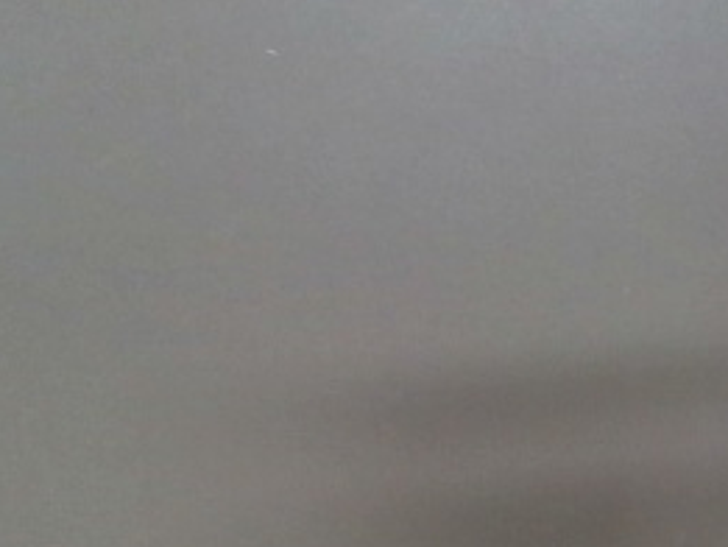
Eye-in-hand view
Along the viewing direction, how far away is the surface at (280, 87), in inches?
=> 23.0 inches.
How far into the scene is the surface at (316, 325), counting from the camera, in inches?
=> 23.5 inches.
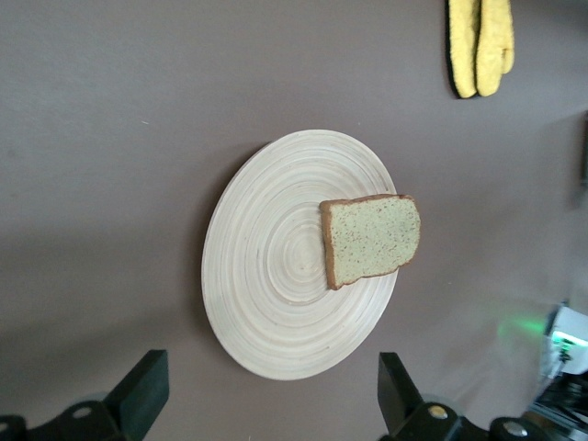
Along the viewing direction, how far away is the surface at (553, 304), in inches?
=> 42.6 inches.
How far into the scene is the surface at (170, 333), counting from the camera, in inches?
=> 14.3 inches.
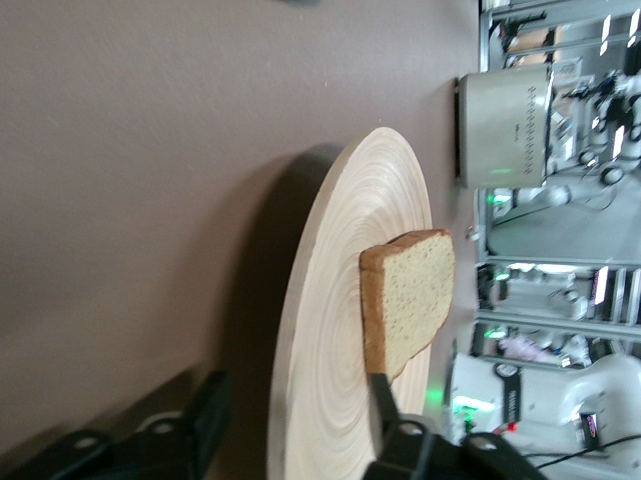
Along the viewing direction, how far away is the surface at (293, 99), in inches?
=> 8.7 inches.
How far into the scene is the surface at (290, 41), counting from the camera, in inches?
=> 8.6 inches.
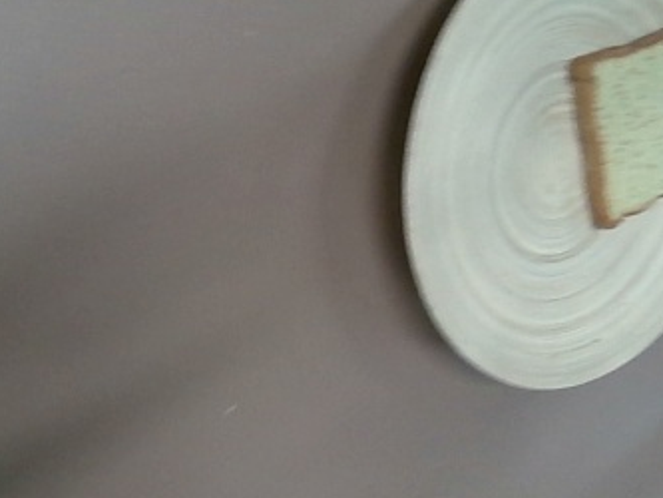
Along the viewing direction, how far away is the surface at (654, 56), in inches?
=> 21.2 inches.
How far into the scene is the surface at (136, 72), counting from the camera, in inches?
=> 15.3 inches.
